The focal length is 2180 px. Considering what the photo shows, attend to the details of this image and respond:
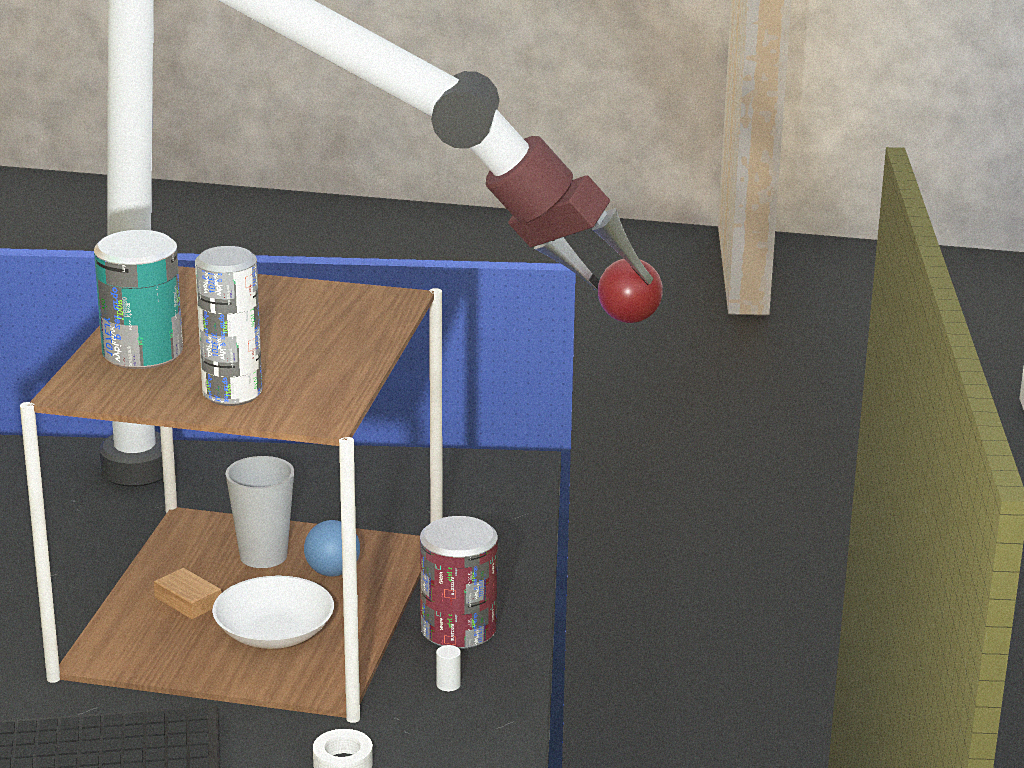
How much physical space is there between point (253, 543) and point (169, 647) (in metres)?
0.16

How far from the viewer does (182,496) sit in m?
2.36

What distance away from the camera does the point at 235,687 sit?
2.03m

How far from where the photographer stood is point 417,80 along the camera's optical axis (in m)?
2.12

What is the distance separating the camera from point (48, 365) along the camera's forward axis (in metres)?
2.62

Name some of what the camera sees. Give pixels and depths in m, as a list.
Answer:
- ball (326, 548): 2.173 m
- can (138, 299): 1.954 m

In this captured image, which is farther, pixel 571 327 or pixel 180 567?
pixel 571 327

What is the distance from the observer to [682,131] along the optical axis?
15.650 feet

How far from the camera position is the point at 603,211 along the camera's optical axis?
7.123 ft

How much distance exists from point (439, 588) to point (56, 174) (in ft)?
10.65

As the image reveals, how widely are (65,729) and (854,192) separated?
3.12 meters

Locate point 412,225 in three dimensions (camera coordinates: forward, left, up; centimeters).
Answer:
(483.3, 22.0, 35.1)

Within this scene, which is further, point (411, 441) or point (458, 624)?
point (411, 441)

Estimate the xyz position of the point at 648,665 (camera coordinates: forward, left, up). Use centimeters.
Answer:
(327.9, -20.5, -42.3)

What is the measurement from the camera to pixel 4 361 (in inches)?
103.13

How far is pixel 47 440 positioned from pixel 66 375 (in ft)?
1.71

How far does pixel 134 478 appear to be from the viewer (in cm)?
237.3

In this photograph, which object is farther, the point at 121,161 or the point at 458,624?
the point at 121,161
